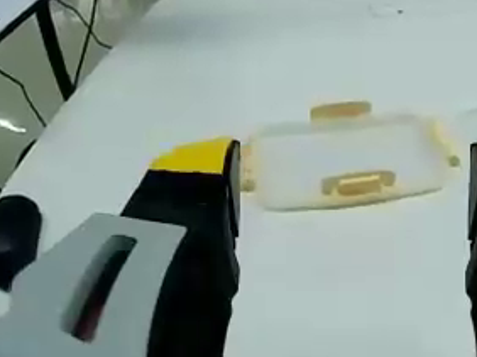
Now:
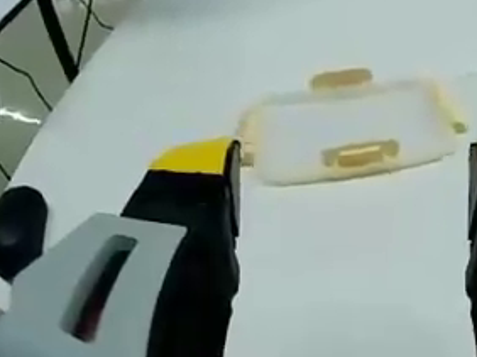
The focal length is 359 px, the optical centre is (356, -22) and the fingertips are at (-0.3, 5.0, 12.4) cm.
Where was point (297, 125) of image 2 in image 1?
[297, 155]
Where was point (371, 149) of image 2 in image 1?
[369, 178]
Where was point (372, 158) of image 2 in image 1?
[370, 188]
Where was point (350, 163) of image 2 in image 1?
[349, 191]
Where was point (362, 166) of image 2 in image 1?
[361, 195]
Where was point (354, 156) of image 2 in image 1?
[353, 185]
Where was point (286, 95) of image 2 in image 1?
[286, 125]
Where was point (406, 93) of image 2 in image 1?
[404, 126]
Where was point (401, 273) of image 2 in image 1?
[398, 296]
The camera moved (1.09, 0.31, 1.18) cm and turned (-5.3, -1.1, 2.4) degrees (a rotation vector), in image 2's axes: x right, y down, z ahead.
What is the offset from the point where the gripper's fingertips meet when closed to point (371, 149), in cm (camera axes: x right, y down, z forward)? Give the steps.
Same point in image 1: (369, 178)
Lens distortion: too large to triangulate
Depth by eye ≈ 25.2 cm
Right of the camera ≈ 1.1 cm
Down from the camera ≈ 13.0 cm
From the fingertips = (right, down, depth) − fingertips = (1.1, 13.0, 25.2) − (-0.3, 5.0, 12.4) = (1.4, 8.0, 12.8) cm
Would closing now pinch that exact spot? no
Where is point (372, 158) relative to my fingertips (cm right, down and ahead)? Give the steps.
Same point in image 1: (370, 188)
Lens distortion: too large to triangulate
Depth by eye ≈ 25.3 cm
Right of the camera ≈ 1.3 cm
Down from the camera ≈ 13.9 cm
From the fingertips = (right, down, depth) − fingertips = (1.3, 13.9, 25.3) − (-0.3, 5.0, 12.4) = (1.6, 8.9, 12.9) cm
Would closing now pinch that exact spot? no
